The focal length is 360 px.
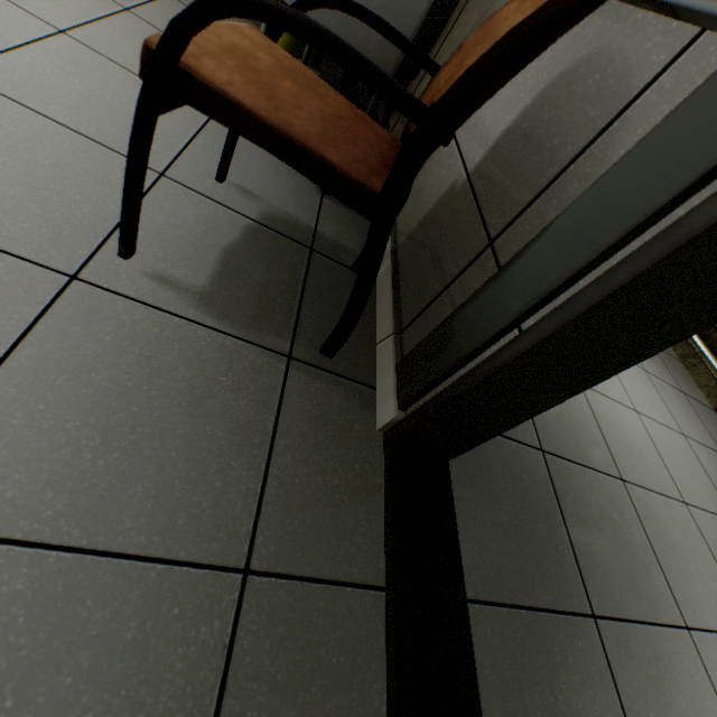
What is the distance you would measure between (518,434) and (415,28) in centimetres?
137

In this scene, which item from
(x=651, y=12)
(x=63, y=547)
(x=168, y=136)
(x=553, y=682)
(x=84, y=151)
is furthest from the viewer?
(x=168, y=136)

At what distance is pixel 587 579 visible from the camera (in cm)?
108

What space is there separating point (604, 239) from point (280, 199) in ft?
3.68

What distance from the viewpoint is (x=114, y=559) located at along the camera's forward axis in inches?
22.1

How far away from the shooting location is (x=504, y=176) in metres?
0.90

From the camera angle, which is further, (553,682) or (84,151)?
(84,151)

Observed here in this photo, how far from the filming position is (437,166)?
51.3 inches

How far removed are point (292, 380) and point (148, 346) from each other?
33cm

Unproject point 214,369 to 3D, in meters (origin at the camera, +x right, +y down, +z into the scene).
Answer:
(-0.33, 0.02, 0.83)

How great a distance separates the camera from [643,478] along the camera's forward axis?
1.62 metres

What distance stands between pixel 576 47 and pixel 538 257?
570 millimetres

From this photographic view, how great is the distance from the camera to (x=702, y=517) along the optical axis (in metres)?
1.72

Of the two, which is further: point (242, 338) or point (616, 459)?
point (616, 459)

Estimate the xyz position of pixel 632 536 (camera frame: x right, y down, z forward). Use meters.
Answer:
(1.01, 0.66, 1.33)

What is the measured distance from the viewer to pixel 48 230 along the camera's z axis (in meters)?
0.81

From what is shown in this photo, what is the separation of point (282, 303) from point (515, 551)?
96 centimetres

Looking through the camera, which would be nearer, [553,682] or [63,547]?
[63,547]

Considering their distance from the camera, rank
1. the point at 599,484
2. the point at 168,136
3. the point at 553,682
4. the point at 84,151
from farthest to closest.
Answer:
the point at 599,484, the point at 168,136, the point at 84,151, the point at 553,682

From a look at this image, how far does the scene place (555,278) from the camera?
2.01 ft

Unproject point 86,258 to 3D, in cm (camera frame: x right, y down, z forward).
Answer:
(-62, -23, 82)

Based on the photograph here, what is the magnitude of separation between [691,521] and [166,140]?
2.65 metres

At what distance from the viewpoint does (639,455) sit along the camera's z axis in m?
1.73
